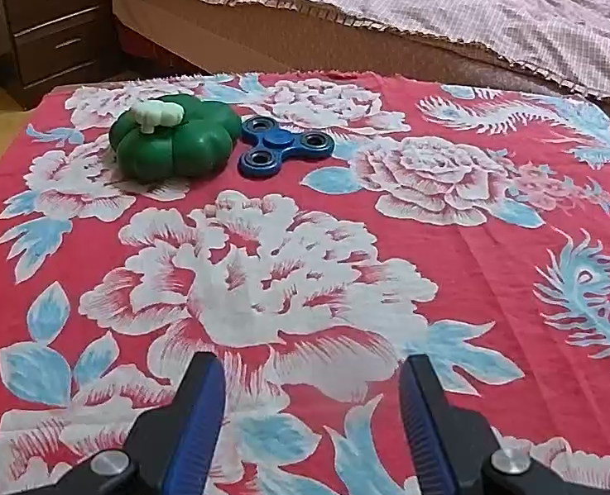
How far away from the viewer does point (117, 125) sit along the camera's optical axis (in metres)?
0.339

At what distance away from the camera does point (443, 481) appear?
0.256ft

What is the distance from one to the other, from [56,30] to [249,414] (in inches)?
67.03

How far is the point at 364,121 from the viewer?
40.5 cm

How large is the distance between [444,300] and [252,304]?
101 millimetres

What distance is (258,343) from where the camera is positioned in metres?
0.240

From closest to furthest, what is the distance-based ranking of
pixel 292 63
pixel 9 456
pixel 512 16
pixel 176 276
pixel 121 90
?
1. pixel 9 456
2. pixel 176 276
3. pixel 121 90
4. pixel 512 16
5. pixel 292 63

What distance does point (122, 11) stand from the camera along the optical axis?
5.015ft

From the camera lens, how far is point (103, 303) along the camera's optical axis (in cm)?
25.3

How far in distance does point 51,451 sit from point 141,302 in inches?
3.68

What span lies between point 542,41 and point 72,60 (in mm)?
1498

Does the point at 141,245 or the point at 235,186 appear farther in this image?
the point at 235,186

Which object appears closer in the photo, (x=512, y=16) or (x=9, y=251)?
(x=9, y=251)

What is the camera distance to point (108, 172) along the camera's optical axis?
13.42 inches

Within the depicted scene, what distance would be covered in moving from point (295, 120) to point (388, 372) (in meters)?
0.240

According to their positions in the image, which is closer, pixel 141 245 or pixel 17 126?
pixel 141 245

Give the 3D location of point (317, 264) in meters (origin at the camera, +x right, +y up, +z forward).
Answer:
(0.007, -0.010, 0.281)

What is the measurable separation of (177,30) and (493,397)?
56.63 inches

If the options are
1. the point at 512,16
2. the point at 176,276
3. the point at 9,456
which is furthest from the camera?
the point at 512,16

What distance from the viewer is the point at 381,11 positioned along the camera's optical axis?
957 millimetres

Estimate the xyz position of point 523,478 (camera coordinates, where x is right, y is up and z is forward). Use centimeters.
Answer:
(3.5, -3.8, 7.2)

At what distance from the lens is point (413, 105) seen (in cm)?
43.4

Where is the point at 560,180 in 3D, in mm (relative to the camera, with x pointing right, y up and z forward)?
(199, 52, 359)
